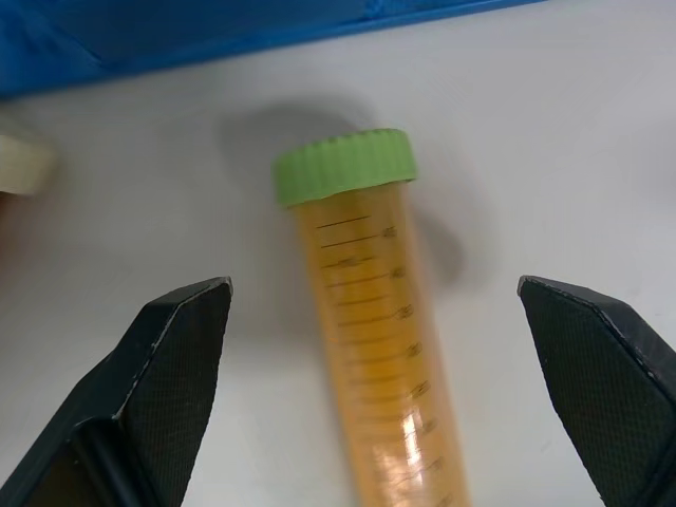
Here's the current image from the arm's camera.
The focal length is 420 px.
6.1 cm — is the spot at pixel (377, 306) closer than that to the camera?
no
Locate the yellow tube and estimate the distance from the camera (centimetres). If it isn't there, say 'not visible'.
(370, 350), 10 cm
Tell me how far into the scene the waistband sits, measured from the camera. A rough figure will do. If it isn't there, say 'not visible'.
not visible
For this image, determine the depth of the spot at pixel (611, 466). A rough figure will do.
It's 7 cm away.
